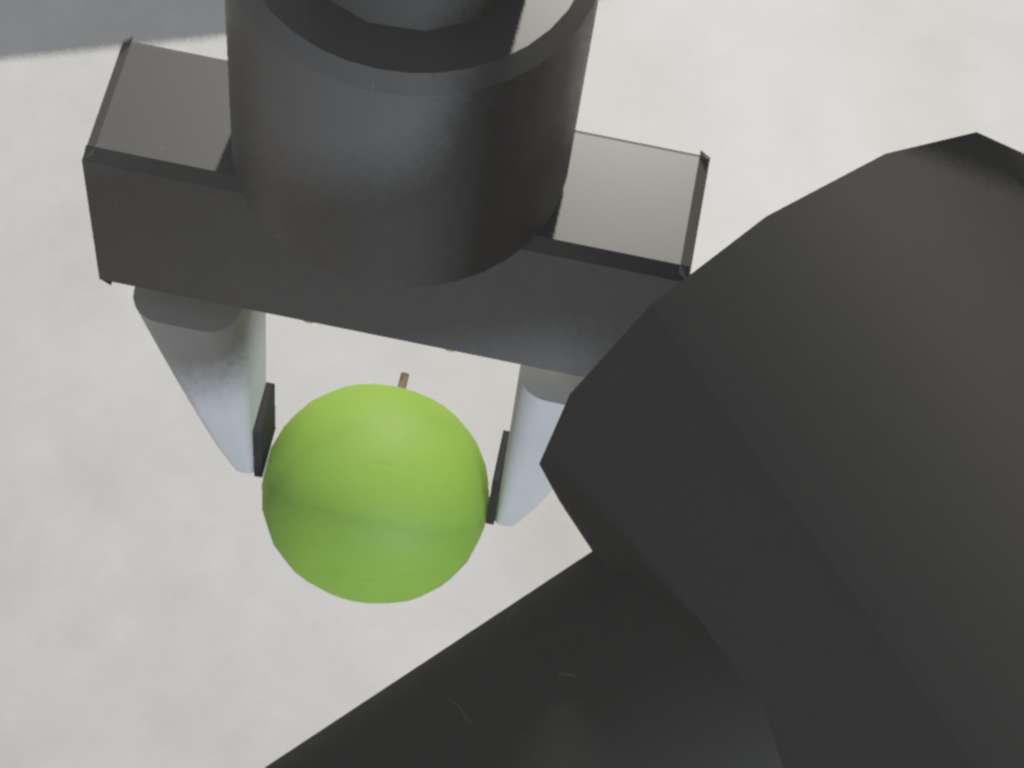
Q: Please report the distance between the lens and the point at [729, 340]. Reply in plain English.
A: Somewhere near 35.8 centimetres.
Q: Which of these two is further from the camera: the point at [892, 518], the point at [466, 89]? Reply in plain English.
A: Looks like the point at [466, 89].
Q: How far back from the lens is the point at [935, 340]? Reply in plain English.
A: Depth: 35.0 centimetres.
